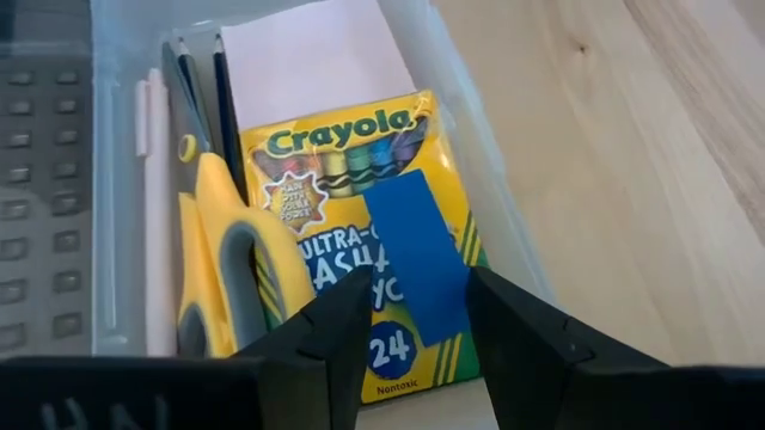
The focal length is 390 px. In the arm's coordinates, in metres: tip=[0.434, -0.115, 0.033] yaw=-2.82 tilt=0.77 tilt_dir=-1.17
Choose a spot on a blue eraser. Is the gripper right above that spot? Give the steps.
Blue eraser: at (416, 258)
Where the gripper would land: (421, 286)
Gap right in the image ≈ -0.002 m
Gap up in the image ≈ 0.005 m
Image right, in the arm's axes = (cos(yaw), sin(yaw)) = (cos(-2.82), sin(-2.82)) = (-0.949, -0.316)
Image up, in the arm's axes = (-sin(yaw), cos(yaw)) = (0.316, -0.949)
Move = gap right · image right + gap up · image up = -0.002 · (-0.949, -0.316) + 0.005 · (0.316, -0.949) = (0.003, -0.004) m
Goal = tip + move = (0.434, -0.115) + (0.003, -0.004) = (0.437, -0.119) m
Distance to move = √(0.003² + (-0.004)²) = 0.005 m
Lined up (within 0.02 m)? 0.005 < 0.02, so yes
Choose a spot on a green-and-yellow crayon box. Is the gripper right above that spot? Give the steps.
Green-and-yellow crayon box: at (323, 155)
Where the gripper would land: (421, 286)
Gap right in the image ≈ -0.028 m
Gap up in the image ≈ 0.038 m
Image right, in the arm's axes = (cos(yaw), sin(yaw)) = (cos(-2.82), sin(-2.82)) = (-0.949, -0.316)
Image up, in the arm's axes = (-sin(yaw), cos(yaw)) = (0.316, -0.949)
Move = gap right · image right + gap up · image up = -0.028 · (-0.949, -0.316) + 0.038 · (0.316, -0.949) = (0.039, -0.027) m
Goal = tip + move = (0.434, -0.115) + (0.039, -0.027) = (0.473, -0.142) m
Distance to move = √(0.039² + (-0.027)²) = 0.047 m
Lined up (within 0.02 m)? 0.047 ≥ 0.02, so no
